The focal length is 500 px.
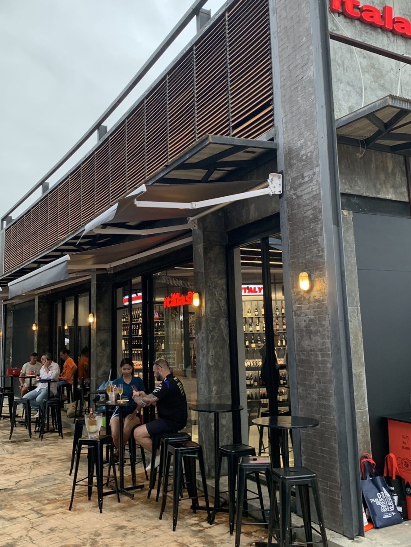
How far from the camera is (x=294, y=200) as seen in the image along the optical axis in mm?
4695

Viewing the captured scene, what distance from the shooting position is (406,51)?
543 centimetres

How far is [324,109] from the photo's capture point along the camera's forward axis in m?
4.34

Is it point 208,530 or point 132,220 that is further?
point 132,220

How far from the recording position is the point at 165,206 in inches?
203

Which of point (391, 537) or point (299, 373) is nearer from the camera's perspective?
point (391, 537)

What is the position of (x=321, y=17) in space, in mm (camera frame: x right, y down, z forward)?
(1073, -2375, 4486)

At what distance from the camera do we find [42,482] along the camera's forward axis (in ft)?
20.8

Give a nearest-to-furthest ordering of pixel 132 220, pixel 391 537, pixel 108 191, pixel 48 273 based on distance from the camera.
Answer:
pixel 391 537 → pixel 132 220 → pixel 48 273 → pixel 108 191

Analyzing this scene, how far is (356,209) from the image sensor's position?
4854mm

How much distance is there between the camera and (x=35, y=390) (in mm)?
10407

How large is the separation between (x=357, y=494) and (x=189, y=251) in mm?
4197

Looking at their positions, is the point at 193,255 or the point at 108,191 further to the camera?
the point at 108,191

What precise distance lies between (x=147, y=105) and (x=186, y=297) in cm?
350

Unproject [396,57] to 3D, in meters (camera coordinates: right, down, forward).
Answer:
(1.99, -2.25, 5.04)

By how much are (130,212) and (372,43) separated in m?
3.18

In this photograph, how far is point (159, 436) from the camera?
5.60 metres

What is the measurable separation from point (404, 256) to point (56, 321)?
12.6 m

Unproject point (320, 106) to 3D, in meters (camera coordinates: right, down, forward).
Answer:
(1.03, -1.51, 4.38)

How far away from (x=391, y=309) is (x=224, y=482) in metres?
2.75

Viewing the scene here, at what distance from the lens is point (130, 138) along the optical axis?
9170 mm

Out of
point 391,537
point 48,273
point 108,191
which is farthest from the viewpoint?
point 108,191

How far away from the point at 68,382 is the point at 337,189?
882cm
